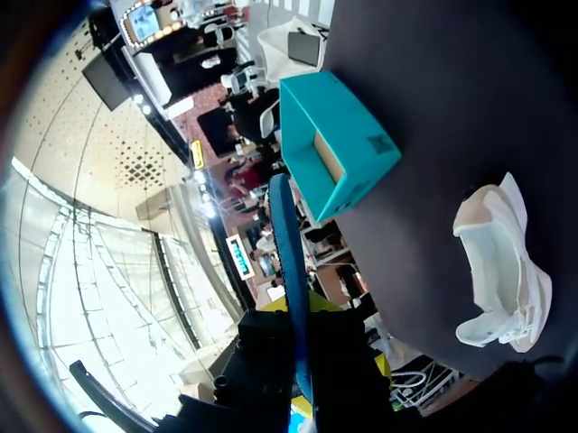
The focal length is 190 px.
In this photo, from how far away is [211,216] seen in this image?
21.086 feet

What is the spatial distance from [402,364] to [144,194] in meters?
6.97

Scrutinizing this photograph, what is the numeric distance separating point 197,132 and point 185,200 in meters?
2.40

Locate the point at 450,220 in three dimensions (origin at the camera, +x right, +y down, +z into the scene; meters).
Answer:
(0.270, -0.003, 0.271)

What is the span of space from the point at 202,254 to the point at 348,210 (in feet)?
21.15

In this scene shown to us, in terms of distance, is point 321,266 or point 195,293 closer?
point 321,266

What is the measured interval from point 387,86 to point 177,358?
612.6 cm

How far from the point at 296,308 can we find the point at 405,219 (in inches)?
16.17

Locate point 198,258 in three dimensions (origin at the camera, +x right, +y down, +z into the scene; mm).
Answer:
(-3555, 1249, 5736)

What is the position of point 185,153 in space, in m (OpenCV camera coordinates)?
(-3.966, -2.320, 5.294)

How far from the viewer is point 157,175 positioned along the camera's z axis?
15.462 ft

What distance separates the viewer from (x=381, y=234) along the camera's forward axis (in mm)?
543

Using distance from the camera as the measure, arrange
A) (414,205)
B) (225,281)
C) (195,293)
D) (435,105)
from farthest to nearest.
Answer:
1. (225,281)
2. (195,293)
3. (414,205)
4. (435,105)

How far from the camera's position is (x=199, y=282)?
551.0cm

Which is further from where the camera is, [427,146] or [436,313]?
[436,313]

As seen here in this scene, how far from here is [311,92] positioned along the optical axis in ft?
1.14

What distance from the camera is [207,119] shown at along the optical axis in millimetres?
4812

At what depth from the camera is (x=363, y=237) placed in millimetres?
677

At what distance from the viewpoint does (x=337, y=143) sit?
314 mm

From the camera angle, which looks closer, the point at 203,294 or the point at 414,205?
the point at 414,205

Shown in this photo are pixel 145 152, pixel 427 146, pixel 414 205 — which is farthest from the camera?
pixel 145 152

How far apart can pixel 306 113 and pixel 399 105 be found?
0.18m

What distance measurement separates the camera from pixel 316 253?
9.109 ft
